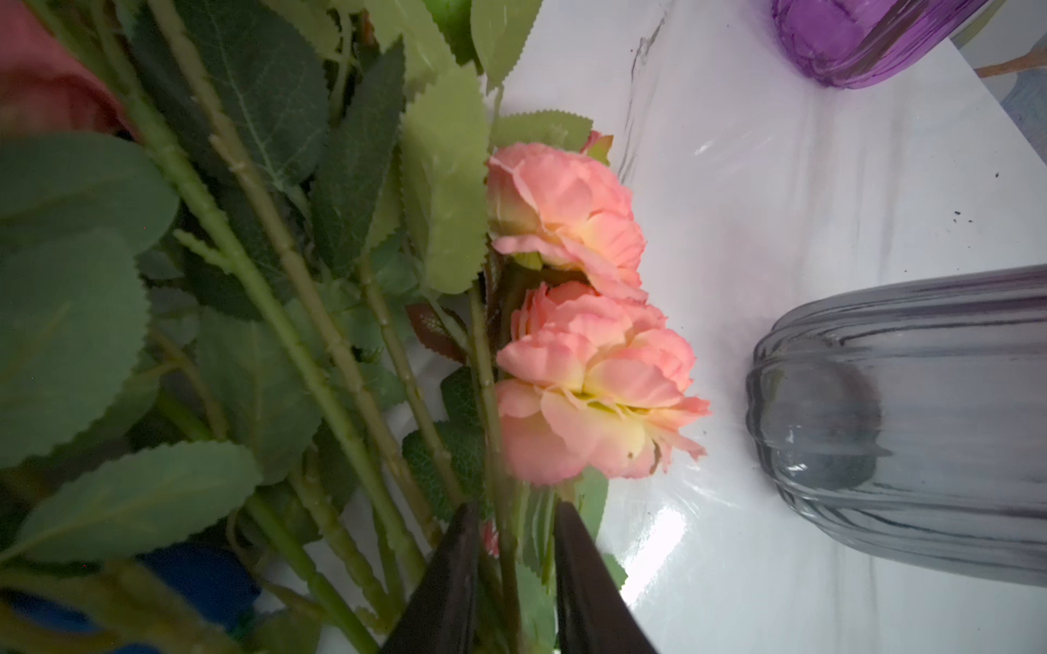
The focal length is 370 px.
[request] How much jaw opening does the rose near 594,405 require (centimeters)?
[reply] Approximately 5.3 centimetres.
